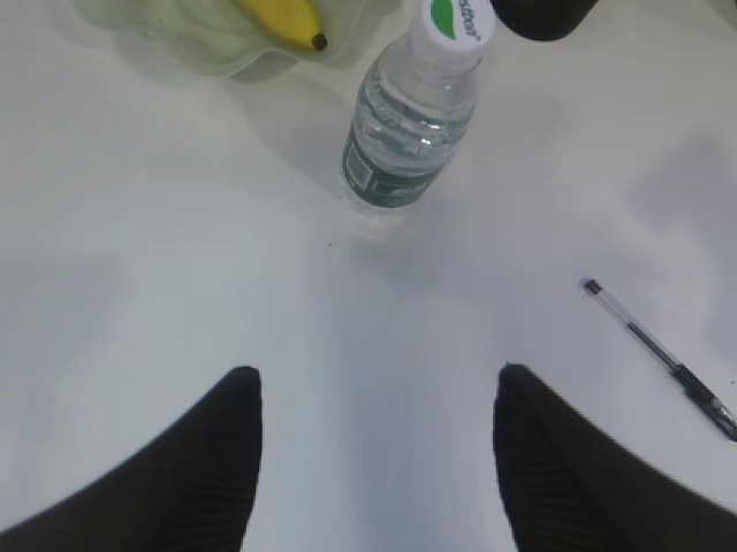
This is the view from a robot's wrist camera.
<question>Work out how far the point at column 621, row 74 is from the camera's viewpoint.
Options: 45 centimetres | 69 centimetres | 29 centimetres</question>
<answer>45 centimetres</answer>
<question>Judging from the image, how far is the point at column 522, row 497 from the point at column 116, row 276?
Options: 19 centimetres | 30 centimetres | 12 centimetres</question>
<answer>30 centimetres</answer>
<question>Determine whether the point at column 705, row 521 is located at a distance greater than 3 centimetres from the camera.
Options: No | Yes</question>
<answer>Yes</answer>
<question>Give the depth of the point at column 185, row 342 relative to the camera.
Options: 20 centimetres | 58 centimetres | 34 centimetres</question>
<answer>34 centimetres</answer>
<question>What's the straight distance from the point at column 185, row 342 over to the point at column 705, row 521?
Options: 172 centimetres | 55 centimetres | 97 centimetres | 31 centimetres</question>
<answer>31 centimetres</answer>
